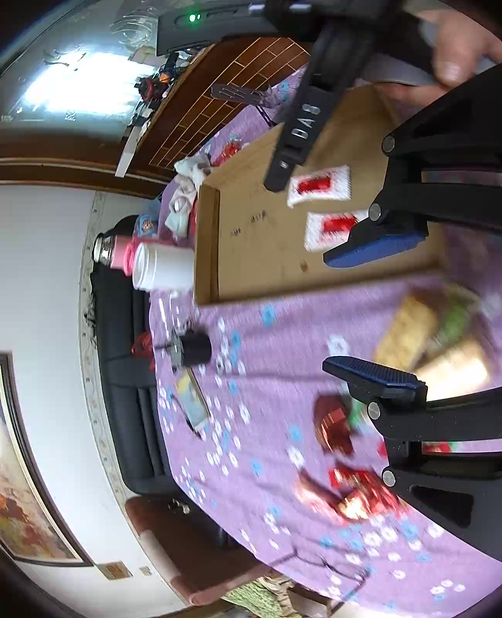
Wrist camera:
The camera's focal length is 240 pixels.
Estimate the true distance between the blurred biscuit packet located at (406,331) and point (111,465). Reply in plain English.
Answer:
Straight-line distance, the blurred biscuit packet located at (406,331) to point (111,465): 74.6 in.
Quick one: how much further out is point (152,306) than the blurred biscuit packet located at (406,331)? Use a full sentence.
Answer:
How much farther point (152,306) is than the blurred biscuit packet located at (406,331) from the camera: 15.8 in.
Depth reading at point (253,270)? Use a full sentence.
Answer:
The depth of point (253,270) is 11.7 in.
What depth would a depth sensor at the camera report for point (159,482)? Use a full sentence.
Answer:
Looking through the camera, point (159,482) is about 44.5 in away.
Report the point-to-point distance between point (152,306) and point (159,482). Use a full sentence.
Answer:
Point (159,482) lies at a distance from point (152,306) of about 51.8 in.
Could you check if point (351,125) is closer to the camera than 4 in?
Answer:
no
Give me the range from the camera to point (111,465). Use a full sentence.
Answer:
The camera sees point (111,465) at a depth of 45.3 in.
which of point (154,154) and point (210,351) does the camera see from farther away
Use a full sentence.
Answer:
In terms of distance to the camera, between point (154,154) and point (210,351) the larger belongs to point (154,154).
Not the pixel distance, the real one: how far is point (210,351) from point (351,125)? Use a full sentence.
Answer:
The estimated distance from point (351,125) to point (210,351) is 15.1 in.
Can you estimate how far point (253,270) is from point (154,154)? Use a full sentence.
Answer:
Going straight from point (154,154) to point (253,270) covers 45.2 in.
